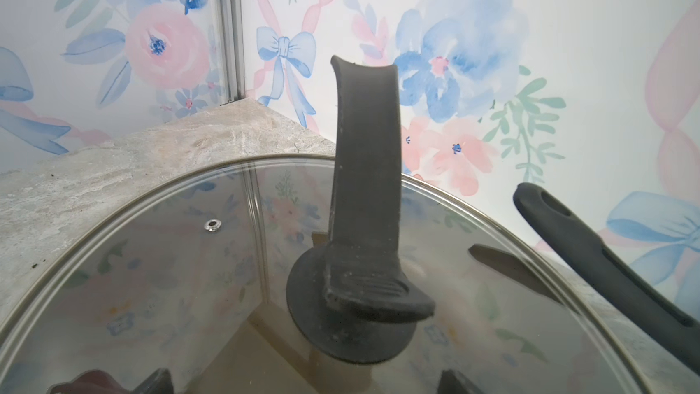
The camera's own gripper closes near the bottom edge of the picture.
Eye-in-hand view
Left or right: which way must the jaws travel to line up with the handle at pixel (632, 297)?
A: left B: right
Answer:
B
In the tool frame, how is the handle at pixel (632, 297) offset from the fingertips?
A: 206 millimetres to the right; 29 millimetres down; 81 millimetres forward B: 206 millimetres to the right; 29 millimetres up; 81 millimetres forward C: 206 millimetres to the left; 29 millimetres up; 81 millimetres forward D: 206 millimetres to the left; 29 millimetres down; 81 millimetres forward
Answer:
A
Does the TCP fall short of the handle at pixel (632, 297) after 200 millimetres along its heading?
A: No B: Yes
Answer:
A
